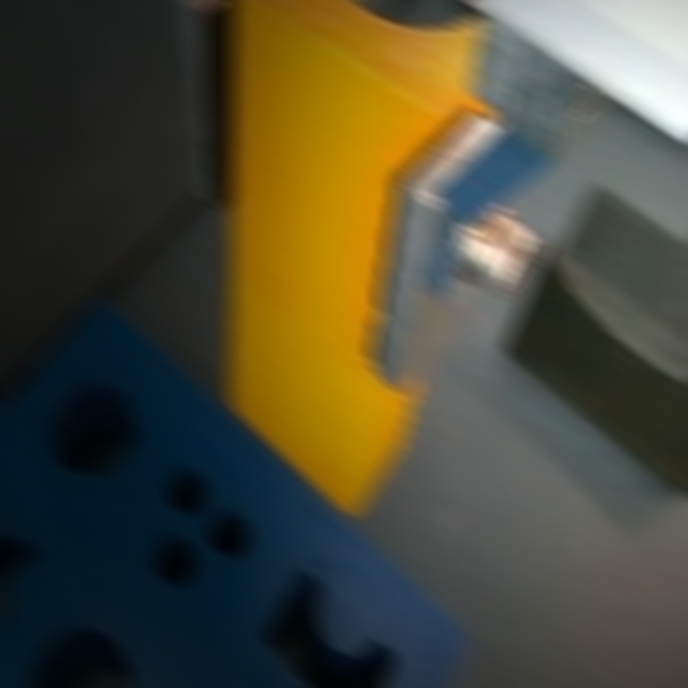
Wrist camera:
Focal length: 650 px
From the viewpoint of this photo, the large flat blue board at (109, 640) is 0.272 metres away.
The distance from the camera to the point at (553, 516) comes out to 0.378 metres.
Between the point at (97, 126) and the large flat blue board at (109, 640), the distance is 0.241 metres.
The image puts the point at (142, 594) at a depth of 0.277 metres.
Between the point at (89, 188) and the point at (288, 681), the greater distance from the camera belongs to the point at (89, 188).
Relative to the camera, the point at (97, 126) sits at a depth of 0.396 metres.
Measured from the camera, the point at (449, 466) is 0.384 metres away.
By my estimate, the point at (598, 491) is 0.389 metres from the camera.
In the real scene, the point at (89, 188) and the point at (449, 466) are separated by 0.253 metres, point to point.
